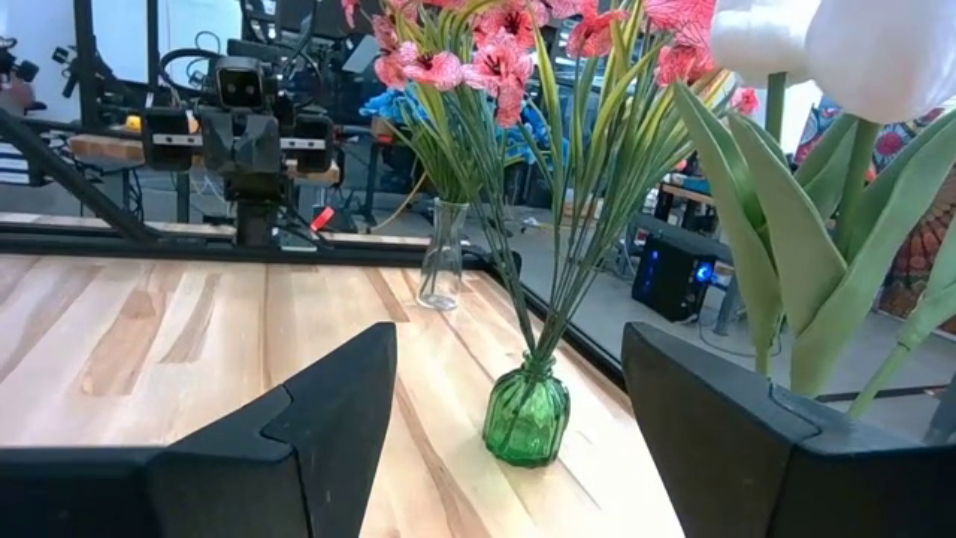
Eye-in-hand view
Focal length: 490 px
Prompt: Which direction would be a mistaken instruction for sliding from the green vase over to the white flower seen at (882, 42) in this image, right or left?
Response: left

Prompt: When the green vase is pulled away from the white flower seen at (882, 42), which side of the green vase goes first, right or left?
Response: left

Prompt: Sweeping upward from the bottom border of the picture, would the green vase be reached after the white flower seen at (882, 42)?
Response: no

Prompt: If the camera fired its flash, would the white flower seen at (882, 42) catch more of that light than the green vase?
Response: yes

